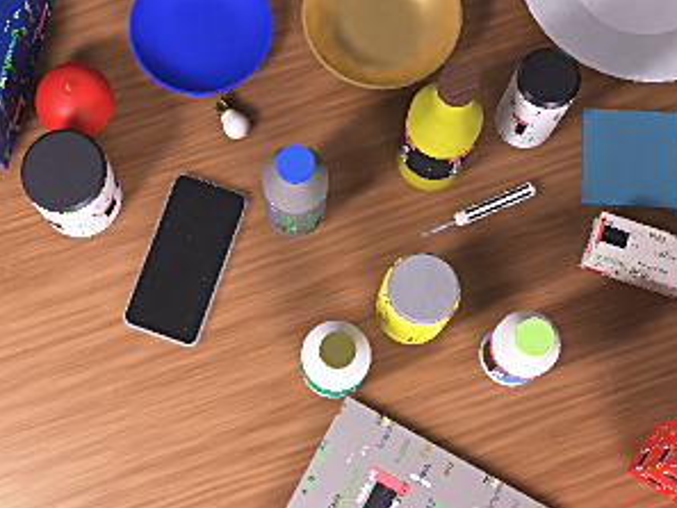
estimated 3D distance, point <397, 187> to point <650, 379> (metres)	0.3
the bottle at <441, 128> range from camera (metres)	1.1
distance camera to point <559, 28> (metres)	1.3
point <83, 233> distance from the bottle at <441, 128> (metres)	0.3
